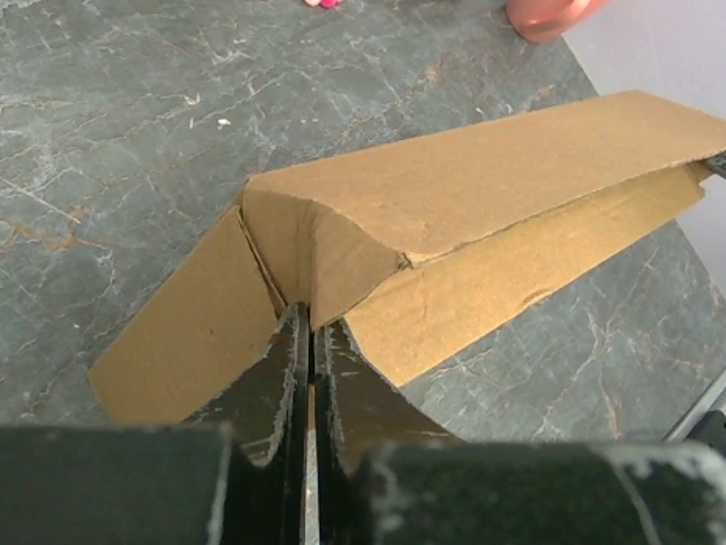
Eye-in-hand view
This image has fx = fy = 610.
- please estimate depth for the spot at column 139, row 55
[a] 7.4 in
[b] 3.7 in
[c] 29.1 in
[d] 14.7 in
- [d]
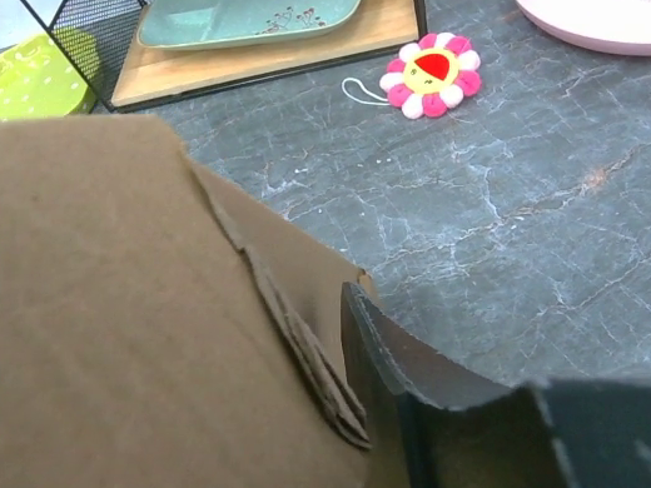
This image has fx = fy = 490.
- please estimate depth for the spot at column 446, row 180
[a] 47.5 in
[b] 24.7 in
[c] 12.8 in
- [c]
